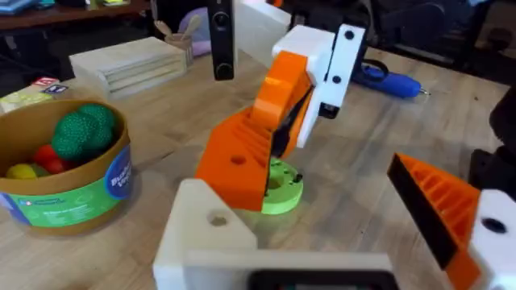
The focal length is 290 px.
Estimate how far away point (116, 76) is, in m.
0.535
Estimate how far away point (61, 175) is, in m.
0.252
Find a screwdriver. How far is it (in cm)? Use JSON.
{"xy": [398, 84], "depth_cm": 62.2}
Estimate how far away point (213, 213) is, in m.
0.116
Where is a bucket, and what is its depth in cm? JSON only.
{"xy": [65, 202], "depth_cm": 27.3}
